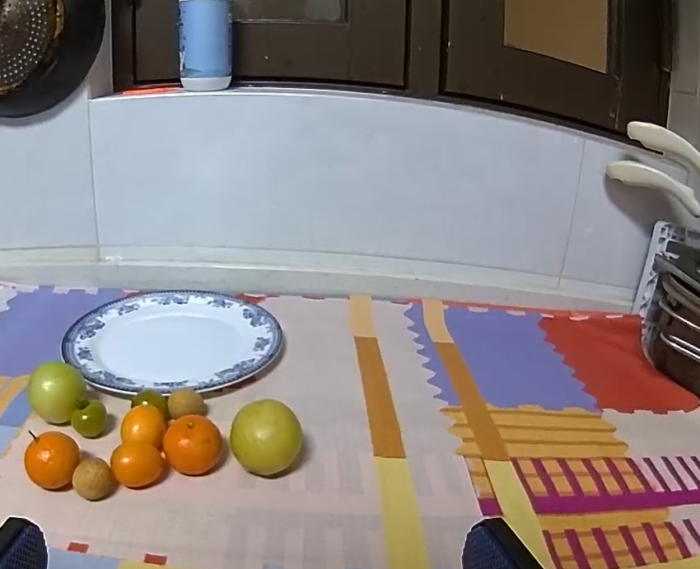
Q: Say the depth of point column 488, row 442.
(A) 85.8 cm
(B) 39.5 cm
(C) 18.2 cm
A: (B) 39.5 cm
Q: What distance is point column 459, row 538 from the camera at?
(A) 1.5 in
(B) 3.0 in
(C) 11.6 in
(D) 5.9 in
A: (C) 11.6 in
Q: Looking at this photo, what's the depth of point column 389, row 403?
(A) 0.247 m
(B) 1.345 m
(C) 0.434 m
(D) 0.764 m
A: (C) 0.434 m
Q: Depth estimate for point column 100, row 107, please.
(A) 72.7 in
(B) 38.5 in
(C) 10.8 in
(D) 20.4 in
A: (D) 20.4 in
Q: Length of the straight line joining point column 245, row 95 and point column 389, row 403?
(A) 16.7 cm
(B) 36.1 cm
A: (B) 36.1 cm
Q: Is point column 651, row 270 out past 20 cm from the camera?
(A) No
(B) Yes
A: (B) Yes
